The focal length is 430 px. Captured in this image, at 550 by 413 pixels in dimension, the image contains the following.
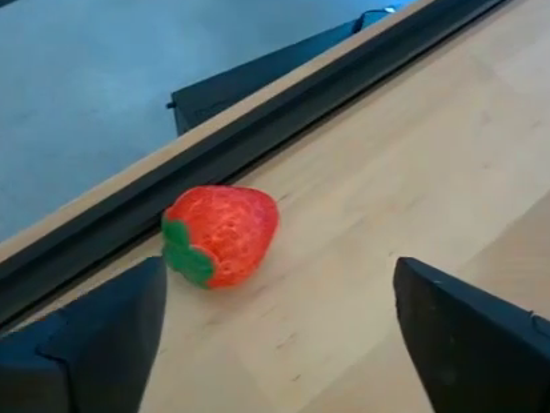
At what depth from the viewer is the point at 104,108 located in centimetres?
117.0

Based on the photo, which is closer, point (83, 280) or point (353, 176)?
point (83, 280)

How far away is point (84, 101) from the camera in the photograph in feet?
3.832

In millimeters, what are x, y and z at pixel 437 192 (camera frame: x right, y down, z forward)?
(84, -7, 231)

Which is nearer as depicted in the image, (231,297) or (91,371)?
(91,371)

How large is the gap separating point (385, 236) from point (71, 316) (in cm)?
17.1

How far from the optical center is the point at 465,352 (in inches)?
3.08

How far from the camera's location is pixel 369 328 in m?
0.196

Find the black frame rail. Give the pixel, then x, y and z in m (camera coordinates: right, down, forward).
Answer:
(251, 132), at (-0.012, -0.037, 0.213)

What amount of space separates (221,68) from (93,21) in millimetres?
432

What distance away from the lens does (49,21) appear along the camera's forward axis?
1.265m

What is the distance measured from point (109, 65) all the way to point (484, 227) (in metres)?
1.241

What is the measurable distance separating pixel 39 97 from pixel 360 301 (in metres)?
1.229

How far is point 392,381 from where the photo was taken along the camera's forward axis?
18.8 centimetres

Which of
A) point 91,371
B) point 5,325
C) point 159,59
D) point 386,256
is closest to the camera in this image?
point 91,371

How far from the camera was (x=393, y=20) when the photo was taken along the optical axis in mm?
264

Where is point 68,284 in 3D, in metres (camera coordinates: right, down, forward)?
(-0.091, 0.034, 0.183)

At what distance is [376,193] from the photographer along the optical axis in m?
0.225
